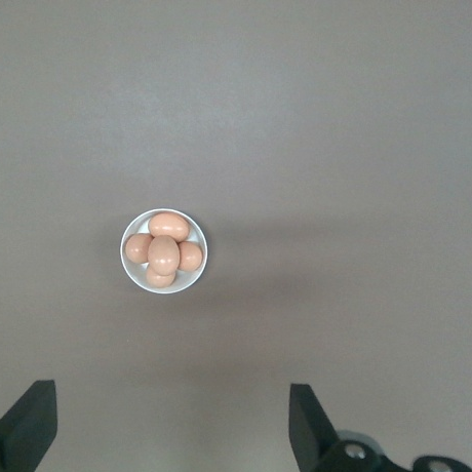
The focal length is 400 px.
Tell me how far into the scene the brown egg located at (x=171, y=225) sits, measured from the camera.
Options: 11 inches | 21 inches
21 inches
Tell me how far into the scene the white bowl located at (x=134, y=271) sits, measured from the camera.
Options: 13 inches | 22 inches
22 inches
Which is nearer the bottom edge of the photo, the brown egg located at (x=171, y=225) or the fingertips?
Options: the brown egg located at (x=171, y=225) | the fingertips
the fingertips
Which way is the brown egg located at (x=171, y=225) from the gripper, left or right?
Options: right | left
left
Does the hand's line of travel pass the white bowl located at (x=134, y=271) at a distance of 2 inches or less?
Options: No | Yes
No
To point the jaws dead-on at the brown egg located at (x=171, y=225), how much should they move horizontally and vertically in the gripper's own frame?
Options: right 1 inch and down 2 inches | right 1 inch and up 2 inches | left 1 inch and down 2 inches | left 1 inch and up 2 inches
left 1 inch and up 2 inches
